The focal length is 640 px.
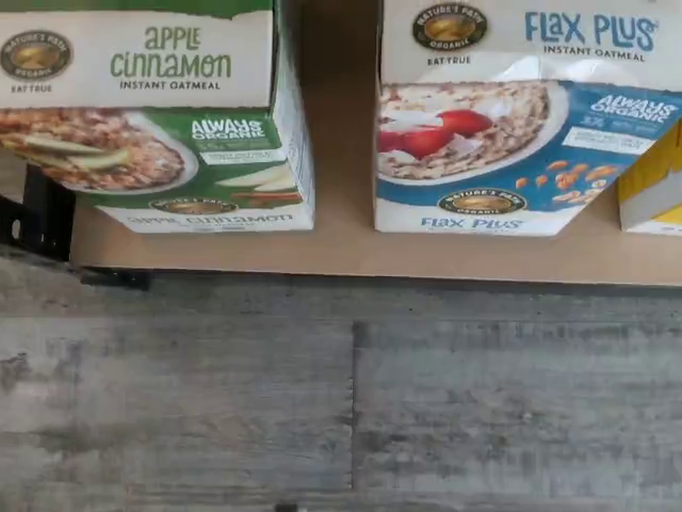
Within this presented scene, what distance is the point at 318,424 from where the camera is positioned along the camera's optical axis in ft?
1.679

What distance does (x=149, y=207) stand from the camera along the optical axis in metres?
0.373

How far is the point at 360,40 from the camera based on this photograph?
1.558ft

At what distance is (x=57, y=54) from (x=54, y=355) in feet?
1.102

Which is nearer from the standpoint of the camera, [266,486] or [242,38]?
[242,38]

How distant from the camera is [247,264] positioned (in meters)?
0.453

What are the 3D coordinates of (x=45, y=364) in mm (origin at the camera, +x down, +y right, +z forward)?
(79, -249, 529)

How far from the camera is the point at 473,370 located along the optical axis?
1.680 ft

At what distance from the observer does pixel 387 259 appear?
1.477 feet

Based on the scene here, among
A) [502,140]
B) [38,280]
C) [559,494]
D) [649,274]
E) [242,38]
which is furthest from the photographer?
[38,280]

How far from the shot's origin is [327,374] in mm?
517

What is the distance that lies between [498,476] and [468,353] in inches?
3.77

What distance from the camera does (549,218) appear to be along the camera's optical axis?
1.282 feet

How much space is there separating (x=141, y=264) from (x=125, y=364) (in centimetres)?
11.4

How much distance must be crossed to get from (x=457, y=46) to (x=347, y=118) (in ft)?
0.715

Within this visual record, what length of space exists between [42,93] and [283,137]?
98 mm

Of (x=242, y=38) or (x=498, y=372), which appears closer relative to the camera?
(x=242, y=38)

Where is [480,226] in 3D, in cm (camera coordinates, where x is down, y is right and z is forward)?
(-2.6, 8.2, 40.3)

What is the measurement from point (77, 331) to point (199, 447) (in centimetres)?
14.0

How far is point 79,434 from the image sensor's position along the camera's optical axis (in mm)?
520

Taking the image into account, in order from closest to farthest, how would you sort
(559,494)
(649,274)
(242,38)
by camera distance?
(242,38) → (649,274) → (559,494)

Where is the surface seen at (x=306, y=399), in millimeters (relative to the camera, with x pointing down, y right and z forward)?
(105, -35, 515)
